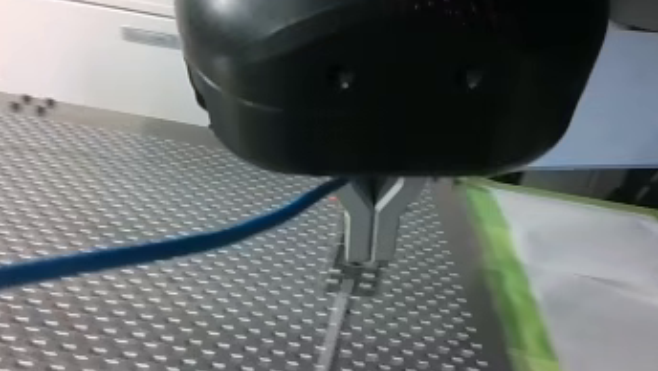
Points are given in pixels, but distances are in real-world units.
[request] Now find how far point column 83, row 341 is from point column 655, row 251.
[reply] 65 centimetres
[request] I'd like the distance from the camera to point column 257, row 303.
[reply] 46 centimetres
[request] How far is point column 655, row 251 from me, looking through this camera?
[reply] 71 centimetres
[request] I want to know how far point column 312, row 283 is from point column 637, row 230.
[reply] 48 centimetres
[request] Which one is farther, camera-wise: point column 312, row 283 or point column 637, row 230?
[reply] Point column 637, row 230
[request] depth of point column 532, row 211
[reply] 73 centimetres
